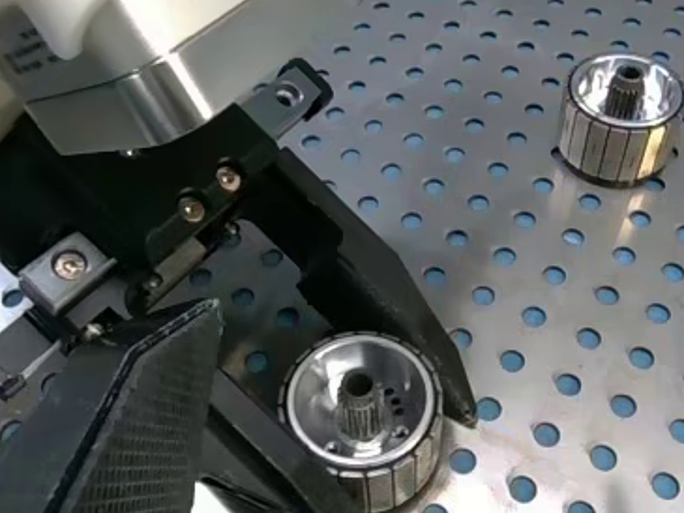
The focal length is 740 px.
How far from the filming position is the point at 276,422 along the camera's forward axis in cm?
15.5

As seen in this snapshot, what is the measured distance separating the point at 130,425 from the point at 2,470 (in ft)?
0.040

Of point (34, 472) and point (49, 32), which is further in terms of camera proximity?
point (49, 32)

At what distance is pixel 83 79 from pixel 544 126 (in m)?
0.181

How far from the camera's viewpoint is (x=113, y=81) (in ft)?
0.304

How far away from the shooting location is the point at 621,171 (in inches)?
8.63

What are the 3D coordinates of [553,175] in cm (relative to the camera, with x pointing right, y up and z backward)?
(6.8, 2.6, -23.2)

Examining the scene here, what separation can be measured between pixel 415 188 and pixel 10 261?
125mm

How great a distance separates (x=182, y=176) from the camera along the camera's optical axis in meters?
0.146

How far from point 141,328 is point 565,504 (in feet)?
0.405

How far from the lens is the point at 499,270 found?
212 millimetres

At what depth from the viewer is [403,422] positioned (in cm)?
16.4

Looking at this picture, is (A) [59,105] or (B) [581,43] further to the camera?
(B) [581,43]

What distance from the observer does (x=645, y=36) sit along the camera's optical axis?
10.40 inches

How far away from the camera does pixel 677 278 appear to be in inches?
8.15

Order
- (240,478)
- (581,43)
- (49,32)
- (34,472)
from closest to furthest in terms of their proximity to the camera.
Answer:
(34,472), (49,32), (240,478), (581,43)

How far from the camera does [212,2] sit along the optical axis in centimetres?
9.4

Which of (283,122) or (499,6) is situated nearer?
(283,122)

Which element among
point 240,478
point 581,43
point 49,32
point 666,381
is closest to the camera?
point 49,32

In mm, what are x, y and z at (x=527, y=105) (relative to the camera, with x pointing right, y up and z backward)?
(64, 52, -251)

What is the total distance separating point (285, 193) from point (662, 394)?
0.357 ft

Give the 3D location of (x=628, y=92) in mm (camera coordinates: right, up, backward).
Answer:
(84, 48, -210)
